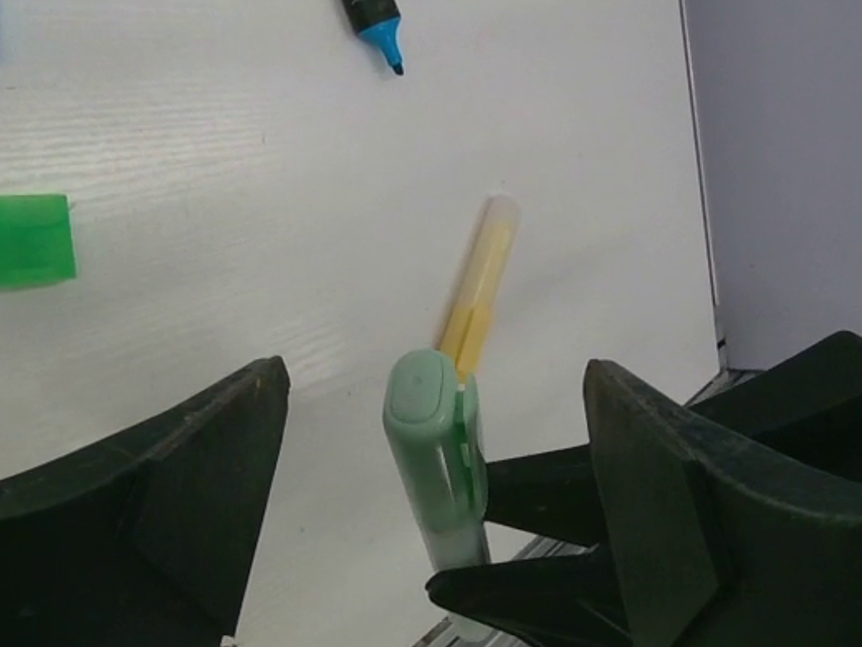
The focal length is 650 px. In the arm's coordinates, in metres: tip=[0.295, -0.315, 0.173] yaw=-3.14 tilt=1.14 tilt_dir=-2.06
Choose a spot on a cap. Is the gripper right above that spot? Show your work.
Cap: at (429, 424)
Where the gripper would land: (162, 352)
Error right in the picture ≈ -0.016 m (measured parallel to the ground, though from here the point appears right of the landing spot)
Error up in the picture ≈ -0.009 m
Picture right, in the arm's axes = (cos(yaw), sin(yaw)) = (cos(-3.14), sin(-3.14)) = (-1.000, -0.002)
Picture up, in the arm's axes = (-sin(yaw), cos(yaw)) = (0.002, -1.000)
Move = error right * picture right + error up * picture up = -0.016 * (-1.000, -0.002) + (-0.009) * (0.002, -1.000) = (0.016, 0.009) m
Goal = tip + move = (0.295, -0.315) + (0.016, 0.009) = (0.311, -0.306) m
Distance to move = sqrt(0.016^2 + 0.009^2) = 0.018 m
Lined up (within 0.02 m)? 0.018 < 0.02, so yes
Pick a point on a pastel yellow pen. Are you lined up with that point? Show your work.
Pastel yellow pen: at (480, 283)
Where the gripper would land: (162, 352)
Error right in the picture ≈ 0.178 m
Error up in the picture ≈ 0.034 m
Picture right, in the arm's axes = (cos(yaw), sin(yaw)) = (cos(-3.14), sin(-3.14)) = (-1.000, -0.002)
Picture up, in the arm's axes = (-sin(yaw), cos(yaw)) = (0.002, -1.000)
Move = error right * picture right + error up * picture up = 0.178 * (-1.000, -0.002) + 0.034 * (0.002, -1.000) = (-0.178, -0.034) m
Goal = tip + move = (0.295, -0.315) + (-0.178, -0.034) = (0.117, -0.349) m
Distance to move = sqrt((-0.178)^2 + (-0.034)^2) = 0.181 m
Lined up (within 0.02 m)? 0.181 >= 0.02, so no
